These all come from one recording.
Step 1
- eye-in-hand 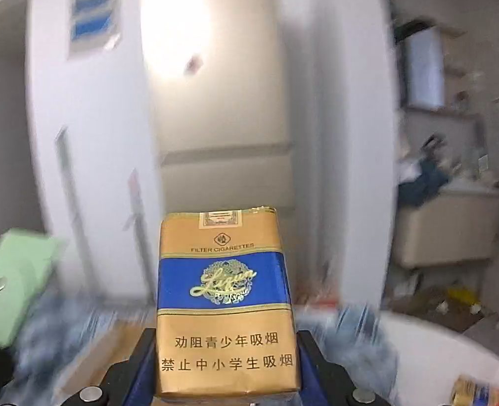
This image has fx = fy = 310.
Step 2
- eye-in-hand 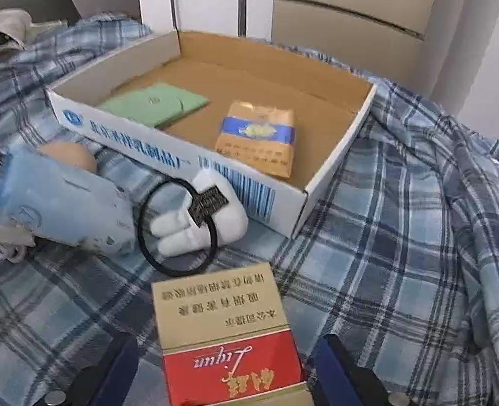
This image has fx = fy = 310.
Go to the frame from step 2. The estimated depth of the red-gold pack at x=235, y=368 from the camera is 10.5 cm.
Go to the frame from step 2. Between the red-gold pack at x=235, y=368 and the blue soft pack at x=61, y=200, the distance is 10.6 cm.
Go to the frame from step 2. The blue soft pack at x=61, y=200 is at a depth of 12.1 cm.
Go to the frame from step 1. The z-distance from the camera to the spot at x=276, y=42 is 105.0 cm.
